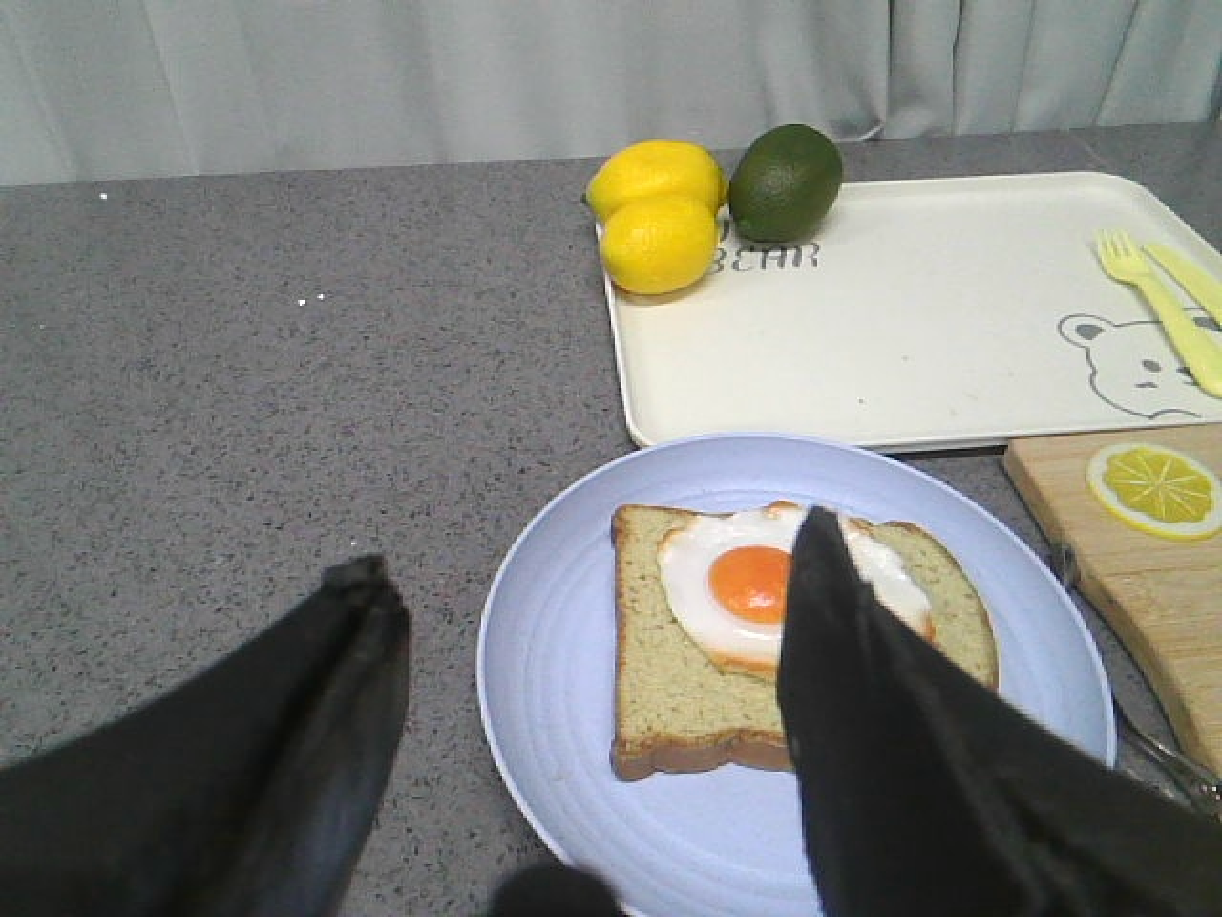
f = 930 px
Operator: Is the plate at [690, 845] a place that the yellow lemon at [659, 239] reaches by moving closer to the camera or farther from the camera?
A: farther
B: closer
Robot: B
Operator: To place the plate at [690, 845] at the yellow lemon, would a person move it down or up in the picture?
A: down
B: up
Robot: B
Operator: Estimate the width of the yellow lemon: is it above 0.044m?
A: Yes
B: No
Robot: A
